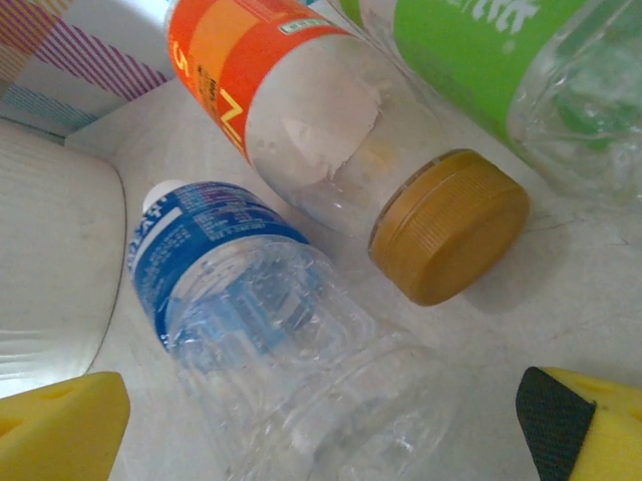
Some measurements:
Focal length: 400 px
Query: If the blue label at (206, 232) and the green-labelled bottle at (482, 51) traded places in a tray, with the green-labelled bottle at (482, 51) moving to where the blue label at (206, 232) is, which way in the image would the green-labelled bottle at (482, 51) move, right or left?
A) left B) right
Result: A)
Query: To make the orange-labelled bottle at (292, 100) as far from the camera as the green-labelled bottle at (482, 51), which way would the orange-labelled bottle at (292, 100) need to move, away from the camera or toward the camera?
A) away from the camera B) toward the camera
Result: B)
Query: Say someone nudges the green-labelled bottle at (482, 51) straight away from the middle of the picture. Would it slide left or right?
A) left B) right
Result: B)
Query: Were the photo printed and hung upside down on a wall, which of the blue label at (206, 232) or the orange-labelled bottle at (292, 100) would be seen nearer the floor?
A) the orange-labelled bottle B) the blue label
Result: A)
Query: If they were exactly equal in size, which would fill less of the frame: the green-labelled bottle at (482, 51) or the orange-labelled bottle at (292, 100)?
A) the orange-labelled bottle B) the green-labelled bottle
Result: A)
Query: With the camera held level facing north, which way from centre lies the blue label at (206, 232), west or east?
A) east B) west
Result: B)
